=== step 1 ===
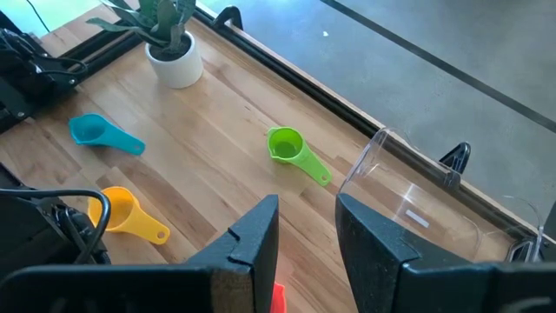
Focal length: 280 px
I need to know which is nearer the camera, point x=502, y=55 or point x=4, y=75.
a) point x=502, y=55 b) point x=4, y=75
b
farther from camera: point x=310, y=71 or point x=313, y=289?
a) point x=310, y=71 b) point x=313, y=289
a
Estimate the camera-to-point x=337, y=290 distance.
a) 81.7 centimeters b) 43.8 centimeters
b
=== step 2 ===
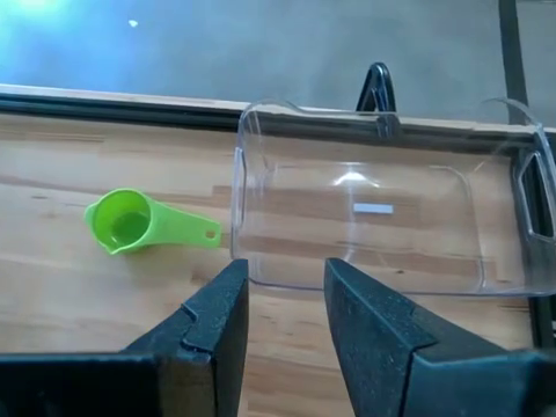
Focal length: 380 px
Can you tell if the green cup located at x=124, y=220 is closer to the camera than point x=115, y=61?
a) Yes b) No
a
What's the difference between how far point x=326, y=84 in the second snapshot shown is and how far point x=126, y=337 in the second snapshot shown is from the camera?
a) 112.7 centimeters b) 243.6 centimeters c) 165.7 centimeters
a
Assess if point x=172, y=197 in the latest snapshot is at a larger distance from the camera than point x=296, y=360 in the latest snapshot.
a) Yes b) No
a
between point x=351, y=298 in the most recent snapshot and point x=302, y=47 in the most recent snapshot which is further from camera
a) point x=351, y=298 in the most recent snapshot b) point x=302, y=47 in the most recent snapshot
b
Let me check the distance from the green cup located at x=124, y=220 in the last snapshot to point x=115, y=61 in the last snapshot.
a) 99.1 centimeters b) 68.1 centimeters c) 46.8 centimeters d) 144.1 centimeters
d
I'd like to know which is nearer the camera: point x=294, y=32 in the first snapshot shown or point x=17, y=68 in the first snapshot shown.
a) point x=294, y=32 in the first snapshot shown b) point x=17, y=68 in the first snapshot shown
b
